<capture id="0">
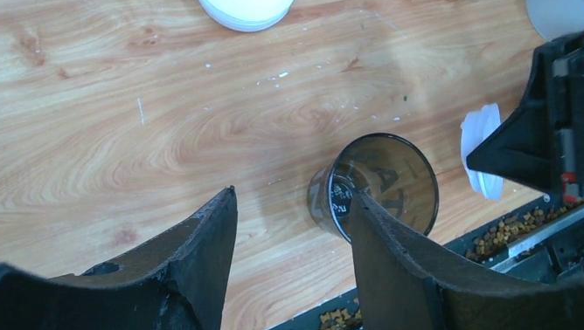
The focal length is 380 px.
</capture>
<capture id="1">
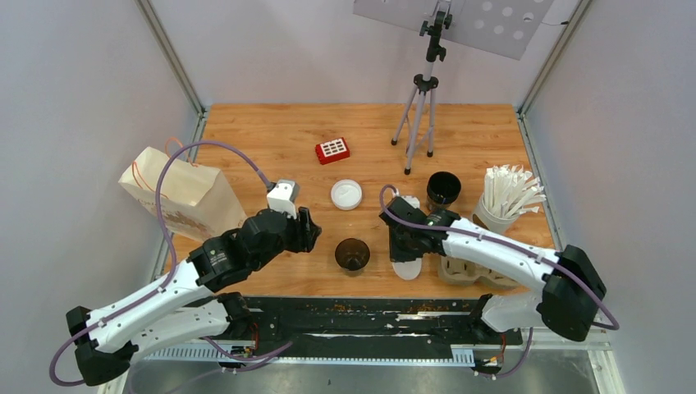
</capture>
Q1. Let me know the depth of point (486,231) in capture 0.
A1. 42.4cm.

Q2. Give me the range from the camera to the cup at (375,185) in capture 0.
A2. 34.1cm.

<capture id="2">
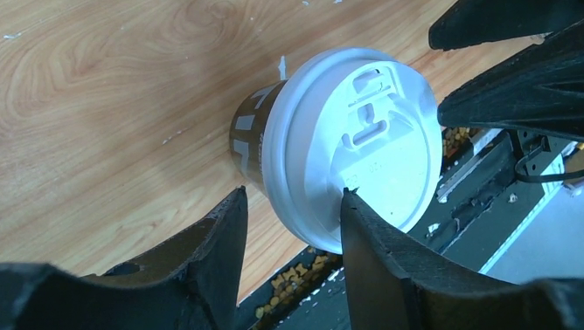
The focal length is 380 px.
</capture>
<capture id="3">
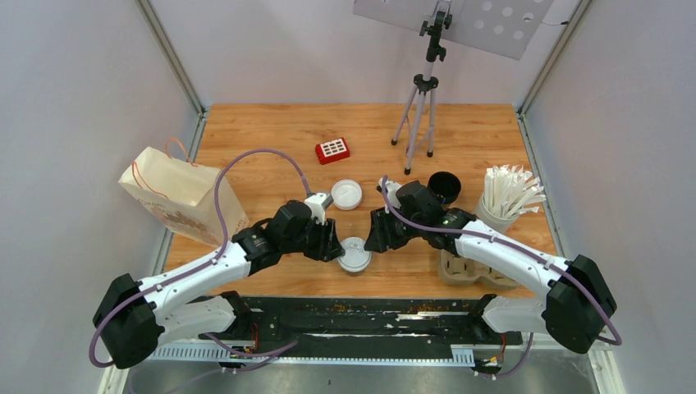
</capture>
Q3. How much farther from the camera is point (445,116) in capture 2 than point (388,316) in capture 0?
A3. 5.8cm.

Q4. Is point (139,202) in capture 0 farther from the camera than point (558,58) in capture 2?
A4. Yes.

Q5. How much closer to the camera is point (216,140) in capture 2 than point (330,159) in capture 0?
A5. 13.1cm.

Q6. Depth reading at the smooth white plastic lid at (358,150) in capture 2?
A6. 15.2cm.

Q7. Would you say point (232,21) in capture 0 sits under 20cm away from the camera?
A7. No.

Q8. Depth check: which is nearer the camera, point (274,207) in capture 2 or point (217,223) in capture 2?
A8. Point (217,223) in capture 2.

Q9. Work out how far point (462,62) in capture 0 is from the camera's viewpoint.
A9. 42.2cm.

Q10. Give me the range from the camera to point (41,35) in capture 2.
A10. 18.2cm.

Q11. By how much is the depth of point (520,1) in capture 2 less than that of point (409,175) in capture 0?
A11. 15.9cm.

